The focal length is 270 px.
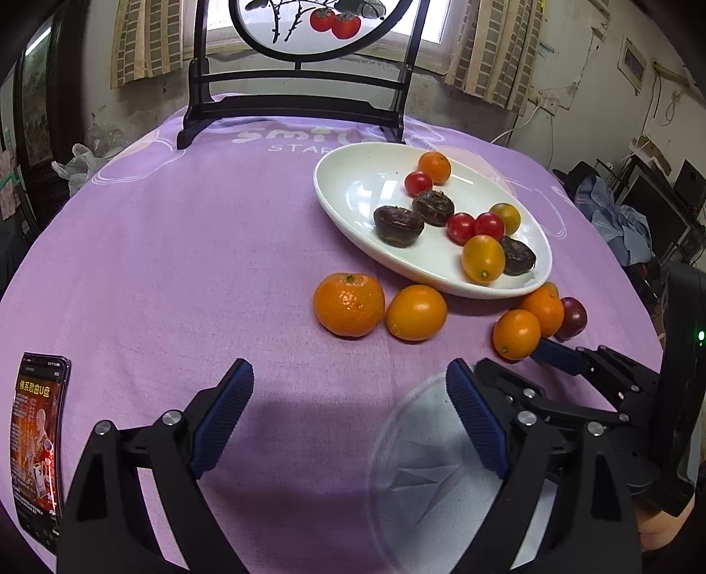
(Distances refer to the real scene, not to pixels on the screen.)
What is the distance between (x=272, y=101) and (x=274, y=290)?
0.366m

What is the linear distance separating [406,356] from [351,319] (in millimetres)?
46

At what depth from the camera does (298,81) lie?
2.581 ft

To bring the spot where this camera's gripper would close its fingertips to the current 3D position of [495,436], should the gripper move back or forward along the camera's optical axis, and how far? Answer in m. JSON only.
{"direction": "back", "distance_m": 0.065}

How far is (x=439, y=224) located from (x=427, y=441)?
0.196 m

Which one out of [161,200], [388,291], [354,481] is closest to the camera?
[354,481]

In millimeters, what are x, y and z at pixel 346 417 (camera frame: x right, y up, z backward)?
(-1, -70, -138)

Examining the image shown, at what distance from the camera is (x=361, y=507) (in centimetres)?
10.6

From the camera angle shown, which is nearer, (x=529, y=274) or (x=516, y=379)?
(x=516, y=379)

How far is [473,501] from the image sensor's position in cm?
11.0

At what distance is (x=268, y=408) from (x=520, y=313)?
177mm

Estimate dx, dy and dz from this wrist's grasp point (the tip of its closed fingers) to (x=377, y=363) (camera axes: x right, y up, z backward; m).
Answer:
(0.018, -0.010, -0.031)

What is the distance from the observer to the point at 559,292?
0.237 m

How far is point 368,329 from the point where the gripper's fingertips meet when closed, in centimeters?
3.5

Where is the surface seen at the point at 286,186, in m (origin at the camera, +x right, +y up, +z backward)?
(-0.065, 0.108, -0.263)

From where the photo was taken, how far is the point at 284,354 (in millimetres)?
155

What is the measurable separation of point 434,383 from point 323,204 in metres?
0.148

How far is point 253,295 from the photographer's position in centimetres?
17.7

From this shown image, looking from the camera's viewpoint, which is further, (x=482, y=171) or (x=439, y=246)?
(x=482, y=171)

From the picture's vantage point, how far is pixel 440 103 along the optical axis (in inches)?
33.55

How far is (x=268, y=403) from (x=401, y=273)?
0.119 metres

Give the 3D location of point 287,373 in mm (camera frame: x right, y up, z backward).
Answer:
(-35, -47, -148)

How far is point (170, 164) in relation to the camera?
10.78 inches

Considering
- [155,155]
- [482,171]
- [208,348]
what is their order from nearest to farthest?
[208,348] → [155,155] → [482,171]

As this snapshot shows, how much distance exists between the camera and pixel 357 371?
0.513 ft

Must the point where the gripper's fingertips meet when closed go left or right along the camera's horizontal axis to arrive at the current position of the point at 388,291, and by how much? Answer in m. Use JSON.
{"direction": "right", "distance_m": 0.030}

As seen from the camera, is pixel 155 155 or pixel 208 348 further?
pixel 155 155
